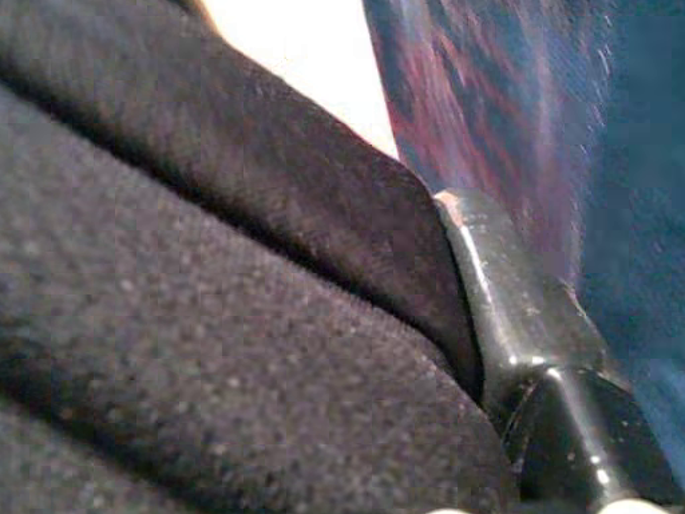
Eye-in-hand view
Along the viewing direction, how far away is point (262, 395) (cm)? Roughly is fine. 7
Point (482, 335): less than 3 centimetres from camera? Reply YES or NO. NO.
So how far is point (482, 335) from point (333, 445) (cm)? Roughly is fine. 2
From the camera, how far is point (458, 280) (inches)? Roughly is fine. 3
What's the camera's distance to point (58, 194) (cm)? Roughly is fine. 7
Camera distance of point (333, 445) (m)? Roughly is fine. 0.07
